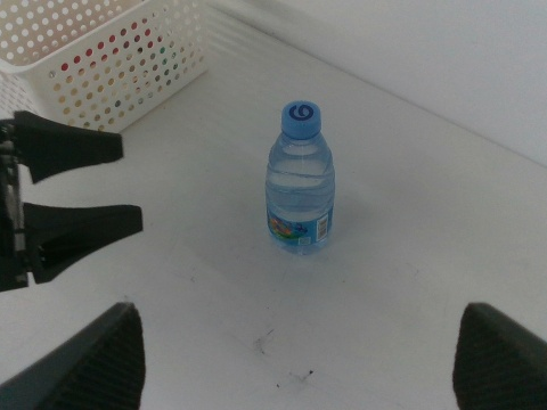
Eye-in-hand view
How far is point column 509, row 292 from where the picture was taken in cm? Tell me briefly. It's about 49.9 cm away.
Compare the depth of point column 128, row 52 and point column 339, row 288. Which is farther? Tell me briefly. The more distant is point column 128, row 52.
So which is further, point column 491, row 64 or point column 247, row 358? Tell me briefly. Point column 491, row 64 lies farther out.
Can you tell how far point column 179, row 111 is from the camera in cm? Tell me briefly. 67.3 cm from the camera.
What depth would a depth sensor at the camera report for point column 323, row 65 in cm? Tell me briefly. Its depth is about 72.9 cm.
